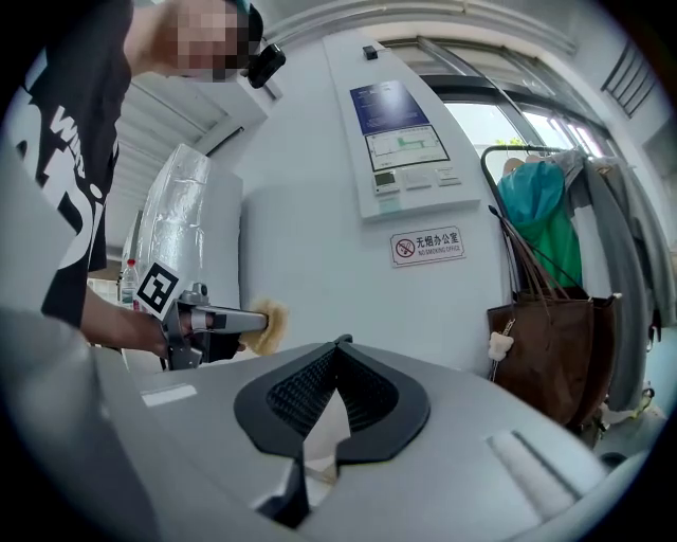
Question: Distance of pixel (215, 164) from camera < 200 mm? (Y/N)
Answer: N.

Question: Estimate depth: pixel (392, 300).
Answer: The photo places pixel (392, 300) at a depth of 513 mm.

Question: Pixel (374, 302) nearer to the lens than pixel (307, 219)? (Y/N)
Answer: Y.

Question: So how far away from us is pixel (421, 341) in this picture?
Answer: The estimated depth of pixel (421, 341) from the camera is 465 mm.

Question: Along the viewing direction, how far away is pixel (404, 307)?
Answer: The camera sees pixel (404, 307) at a depth of 498 mm.

